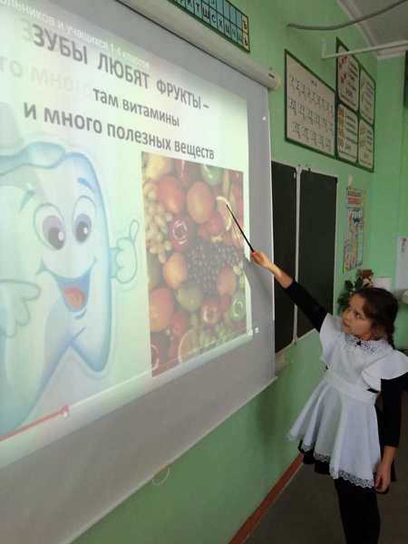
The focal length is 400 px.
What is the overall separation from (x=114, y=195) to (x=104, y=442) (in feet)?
1.94

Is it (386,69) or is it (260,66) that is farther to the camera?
(386,69)

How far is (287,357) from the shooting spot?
2066 mm

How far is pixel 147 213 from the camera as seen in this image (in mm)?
1022

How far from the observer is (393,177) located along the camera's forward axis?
132 inches

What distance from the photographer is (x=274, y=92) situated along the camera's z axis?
1742 mm

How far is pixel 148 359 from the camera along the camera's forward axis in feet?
3.45

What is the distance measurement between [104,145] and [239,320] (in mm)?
807

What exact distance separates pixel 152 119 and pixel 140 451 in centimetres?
88

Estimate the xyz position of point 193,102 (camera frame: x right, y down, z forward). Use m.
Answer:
(-0.03, -0.50, 1.16)

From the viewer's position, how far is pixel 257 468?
1852 mm

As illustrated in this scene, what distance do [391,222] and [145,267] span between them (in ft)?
9.88

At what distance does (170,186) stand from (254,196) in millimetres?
503

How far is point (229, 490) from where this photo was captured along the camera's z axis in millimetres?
1616

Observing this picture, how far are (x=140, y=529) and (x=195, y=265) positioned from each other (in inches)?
31.3

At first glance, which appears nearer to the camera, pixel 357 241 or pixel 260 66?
pixel 260 66

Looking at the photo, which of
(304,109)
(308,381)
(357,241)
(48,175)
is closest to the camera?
(48,175)

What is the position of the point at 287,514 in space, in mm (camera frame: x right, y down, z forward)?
(406, 1176, 1918)

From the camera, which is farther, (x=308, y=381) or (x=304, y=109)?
(x=308, y=381)

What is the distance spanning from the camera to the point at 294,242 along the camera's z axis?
2.00 m

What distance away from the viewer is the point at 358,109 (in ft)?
9.30

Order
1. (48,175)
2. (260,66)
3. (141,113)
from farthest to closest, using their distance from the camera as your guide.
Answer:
(260,66), (141,113), (48,175)

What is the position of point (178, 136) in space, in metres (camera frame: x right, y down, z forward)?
(-0.07, -0.38, 1.11)
